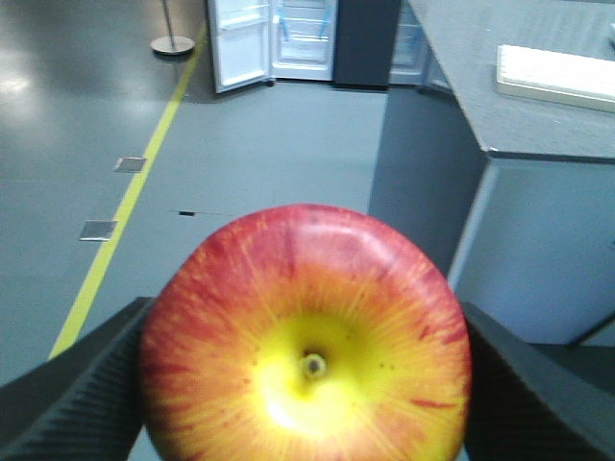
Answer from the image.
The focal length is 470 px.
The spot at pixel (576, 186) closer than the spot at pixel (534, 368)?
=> no
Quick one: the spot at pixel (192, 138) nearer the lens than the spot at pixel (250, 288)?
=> no
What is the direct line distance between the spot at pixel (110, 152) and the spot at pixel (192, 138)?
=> 39.3 cm
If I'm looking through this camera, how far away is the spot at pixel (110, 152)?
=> 228.4 cm
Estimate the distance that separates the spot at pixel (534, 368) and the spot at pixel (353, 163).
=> 222.6 cm
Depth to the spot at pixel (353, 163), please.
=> 228.8 cm
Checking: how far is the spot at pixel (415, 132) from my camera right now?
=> 113.7 cm
